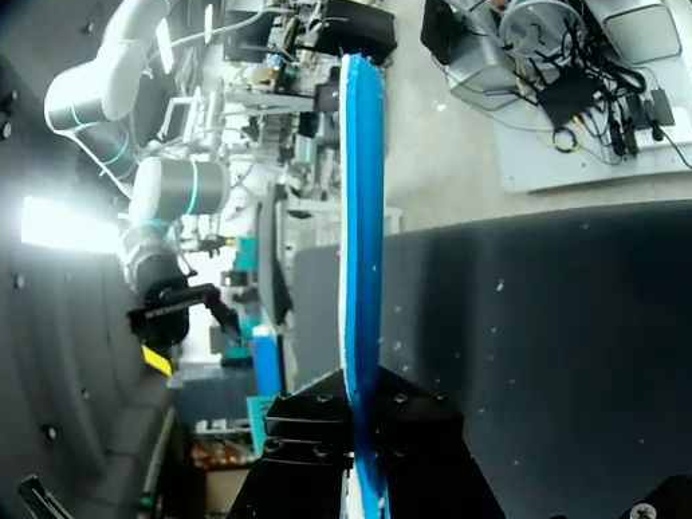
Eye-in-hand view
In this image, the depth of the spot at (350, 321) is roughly 7.5 centimetres.
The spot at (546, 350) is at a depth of 12.2 centimetres.
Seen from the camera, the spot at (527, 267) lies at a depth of 13.9 centimetres.
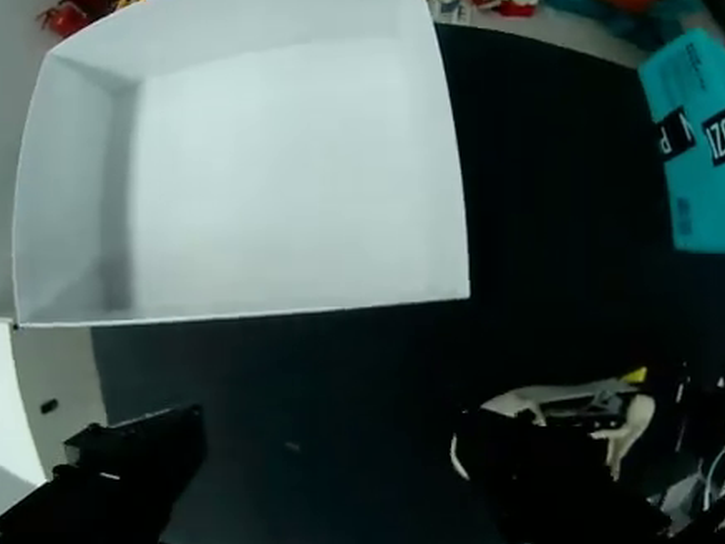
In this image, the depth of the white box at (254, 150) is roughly 34.0 centimetres.
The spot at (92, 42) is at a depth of 22.3 centimetres.
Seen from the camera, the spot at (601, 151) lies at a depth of 34.6 centimetres.
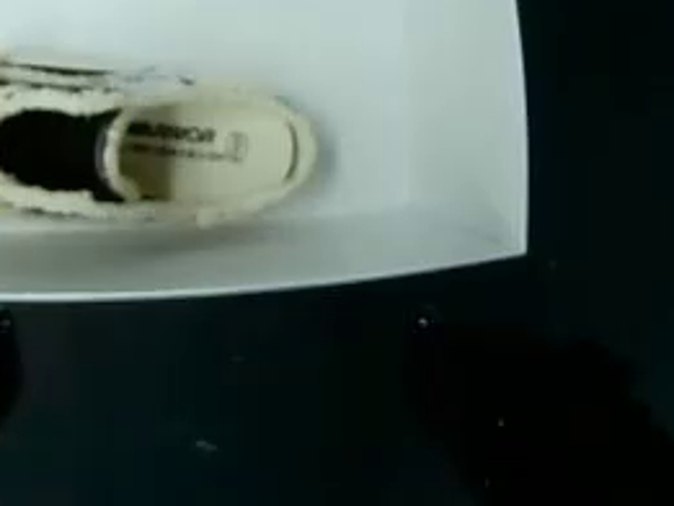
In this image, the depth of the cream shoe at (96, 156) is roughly 24.7 centimetres.
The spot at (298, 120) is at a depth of 29.9 centimetres.
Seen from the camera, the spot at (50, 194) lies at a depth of 22.4 centimetres.
